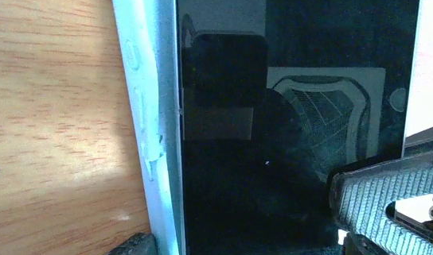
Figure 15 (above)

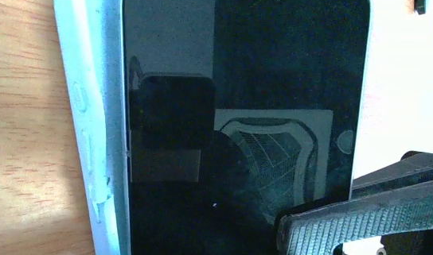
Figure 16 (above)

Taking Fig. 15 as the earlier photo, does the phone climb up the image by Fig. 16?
no

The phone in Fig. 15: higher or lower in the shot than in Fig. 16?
higher

